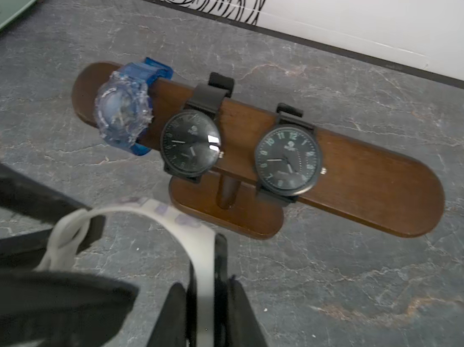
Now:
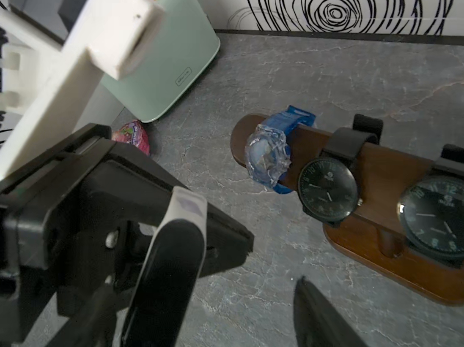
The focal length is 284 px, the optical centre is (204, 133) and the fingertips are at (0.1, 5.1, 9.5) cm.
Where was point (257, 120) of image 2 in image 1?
[109, 68]
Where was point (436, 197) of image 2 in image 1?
[282, 144]
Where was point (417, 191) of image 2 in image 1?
[269, 139]
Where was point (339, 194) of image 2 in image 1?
[202, 148]
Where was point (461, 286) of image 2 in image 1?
[274, 222]
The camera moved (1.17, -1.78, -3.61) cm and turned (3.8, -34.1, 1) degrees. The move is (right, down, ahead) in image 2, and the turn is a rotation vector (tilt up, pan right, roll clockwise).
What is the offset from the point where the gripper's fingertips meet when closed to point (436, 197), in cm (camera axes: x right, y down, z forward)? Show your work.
In image 1: (282, 144)
Lens distortion: small
With the camera's turn undone = (282, 144) rotated by (-3.8, 34.1, -1) degrees = (538, 170)
Shift in x = 538 - 436 = 102 px
Pixels from centre = 538 - 204 = 334 px
Depth = (focal length * move right - pixels from centre * move ahead) / shift = (284 * 1.17 - 334 * (-3.61)) / 102 = (332.28 - (-1205.74)) / 102 = 1538.02 / 102 = 15.1 cm
Right of the camera ~ 12.3 cm
Down from the camera ~ 3.2 cm
From the fingertips = (right, down, depth) - fingertips = (12.3, 3.2, 15.1) - (0.1, 5.1, 9.5) = (12.2, -1.9, 5.6) cm
Between the fingers? no
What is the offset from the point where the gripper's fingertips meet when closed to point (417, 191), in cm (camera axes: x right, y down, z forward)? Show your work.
In image 1: (269, 139)
Lens distortion: small
With the camera's turn undone = (269, 139) rotated by (-3.8, 34.1, -1) degrees = (510, 162)
Shift in x = 510 - 417 = 93 px
Pixels from centre = 510 - 204 = 306 px
Depth = (focal length * move right - pixels from centre * move ahead) / shift = (284 * 1.17 - 306 * (-3.61)) / 93 = (332.28 - (-1104.66)) / 93 = 1436.94 / 93 = 15.5 cm
Right of the camera ~ 11.7 cm
Down from the camera ~ 2.9 cm
From the fingertips = (right, down, depth) - fingertips = (11.7, 2.9, 15.5) - (0.1, 5.1, 9.5) = (11.6, -2.2, 6.0) cm
Between the fingers? no
